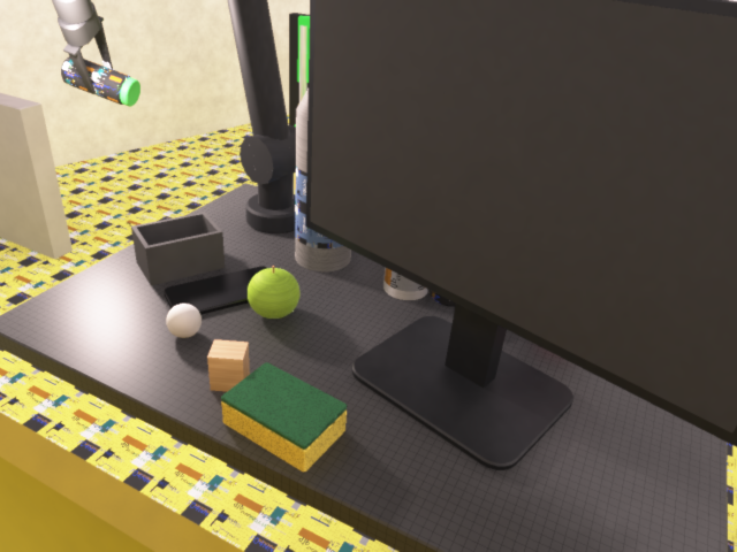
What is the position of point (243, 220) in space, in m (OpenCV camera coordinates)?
(-0.217, -0.097, 1.043)

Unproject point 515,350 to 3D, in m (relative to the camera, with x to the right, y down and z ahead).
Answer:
(0.188, 0.095, 0.787)

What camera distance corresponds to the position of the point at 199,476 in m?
1.462

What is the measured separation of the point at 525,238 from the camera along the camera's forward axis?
584 mm

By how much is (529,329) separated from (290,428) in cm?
25.8

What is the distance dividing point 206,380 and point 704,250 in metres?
0.515

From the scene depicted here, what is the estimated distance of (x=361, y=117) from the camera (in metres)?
0.670

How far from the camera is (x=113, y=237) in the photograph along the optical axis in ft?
7.957

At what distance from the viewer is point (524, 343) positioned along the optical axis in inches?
31.52

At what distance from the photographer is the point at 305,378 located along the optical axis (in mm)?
709

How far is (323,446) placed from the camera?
607 mm

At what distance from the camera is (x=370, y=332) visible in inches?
31.29

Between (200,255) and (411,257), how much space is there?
34.4 cm

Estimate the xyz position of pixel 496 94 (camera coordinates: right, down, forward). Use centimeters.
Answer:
(11.5, -16.3, 55.1)

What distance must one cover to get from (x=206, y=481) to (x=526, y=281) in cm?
112.6

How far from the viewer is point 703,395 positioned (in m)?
0.522
